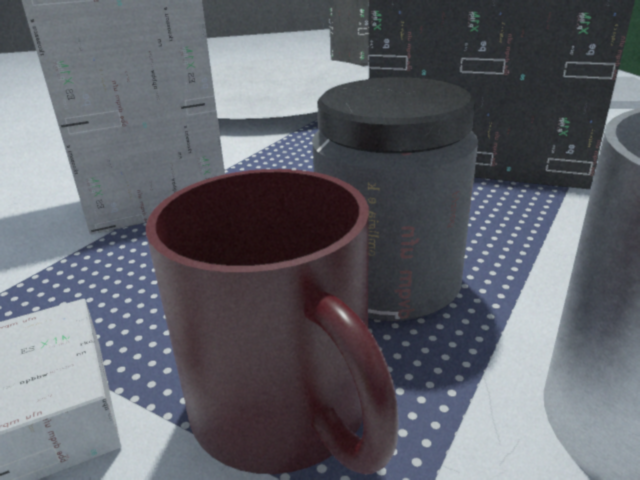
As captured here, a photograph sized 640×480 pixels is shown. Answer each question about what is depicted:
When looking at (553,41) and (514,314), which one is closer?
(514,314)

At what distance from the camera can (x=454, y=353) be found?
9.63 inches

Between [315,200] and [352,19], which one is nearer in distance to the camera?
[315,200]

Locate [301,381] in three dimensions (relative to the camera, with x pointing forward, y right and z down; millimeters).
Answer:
(174, -6, 46)

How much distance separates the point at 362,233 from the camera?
0.170 m

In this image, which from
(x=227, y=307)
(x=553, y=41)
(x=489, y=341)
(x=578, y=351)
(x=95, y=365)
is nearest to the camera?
(x=227, y=307)

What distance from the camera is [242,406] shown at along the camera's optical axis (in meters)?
0.177

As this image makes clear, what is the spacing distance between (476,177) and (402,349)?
0.206 m

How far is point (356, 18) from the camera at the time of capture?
0.712 metres

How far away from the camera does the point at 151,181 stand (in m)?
0.355

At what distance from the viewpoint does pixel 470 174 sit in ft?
0.784

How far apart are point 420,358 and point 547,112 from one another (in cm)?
22.0

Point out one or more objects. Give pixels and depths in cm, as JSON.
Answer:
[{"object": "mug", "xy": [266, 318], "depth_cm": 15.9}]

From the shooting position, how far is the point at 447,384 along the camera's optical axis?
0.228m

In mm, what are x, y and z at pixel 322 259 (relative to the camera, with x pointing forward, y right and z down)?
(156, 1, 6)

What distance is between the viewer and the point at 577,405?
0.614 ft

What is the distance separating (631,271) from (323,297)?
0.088m

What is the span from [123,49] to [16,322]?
169 millimetres
